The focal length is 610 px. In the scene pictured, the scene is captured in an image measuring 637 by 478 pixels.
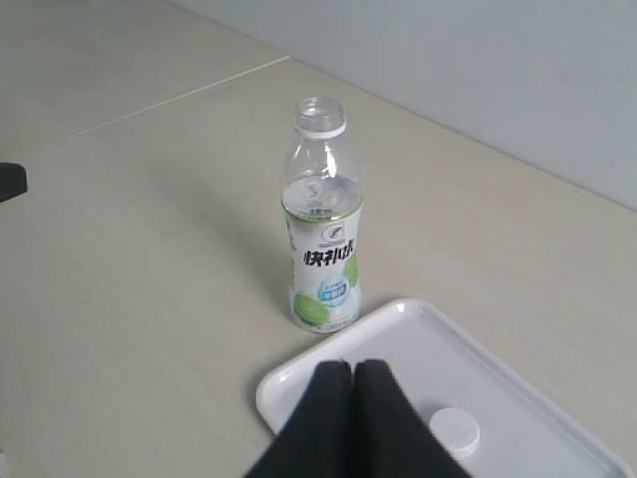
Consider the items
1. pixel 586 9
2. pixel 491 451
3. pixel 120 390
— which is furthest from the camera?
pixel 586 9

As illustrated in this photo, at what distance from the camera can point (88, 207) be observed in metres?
0.746

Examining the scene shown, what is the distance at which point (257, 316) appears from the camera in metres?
0.593

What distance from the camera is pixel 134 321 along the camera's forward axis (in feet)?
1.968

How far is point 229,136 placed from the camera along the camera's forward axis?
0.854m

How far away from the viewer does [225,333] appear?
1.902ft

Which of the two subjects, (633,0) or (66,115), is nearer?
(633,0)

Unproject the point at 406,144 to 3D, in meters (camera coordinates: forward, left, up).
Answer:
(0.816, -0.118, 0.127)

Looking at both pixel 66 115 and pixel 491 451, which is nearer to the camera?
pixel 491 451

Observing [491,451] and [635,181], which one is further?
[635,181]

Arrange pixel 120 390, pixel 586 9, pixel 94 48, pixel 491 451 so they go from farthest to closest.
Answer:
pixel 94 48 > pixel 586 9 > pixel 120 390 > pixel 491 451

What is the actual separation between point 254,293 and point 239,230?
105 millimetres

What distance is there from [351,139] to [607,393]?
18.25 inches

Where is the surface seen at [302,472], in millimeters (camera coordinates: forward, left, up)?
(79, 2, -30)

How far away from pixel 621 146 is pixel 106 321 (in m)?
0.562

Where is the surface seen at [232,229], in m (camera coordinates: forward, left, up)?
(0.699, 0.096, 0.011)

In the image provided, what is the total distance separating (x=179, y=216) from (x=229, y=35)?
529 mm

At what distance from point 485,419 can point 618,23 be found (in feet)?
1.329

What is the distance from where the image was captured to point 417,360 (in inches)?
21.28

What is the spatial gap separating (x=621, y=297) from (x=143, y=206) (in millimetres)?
532

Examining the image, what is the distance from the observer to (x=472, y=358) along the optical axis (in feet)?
1.765

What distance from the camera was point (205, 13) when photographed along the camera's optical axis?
3.974 ft

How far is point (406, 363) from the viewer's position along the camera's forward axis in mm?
539
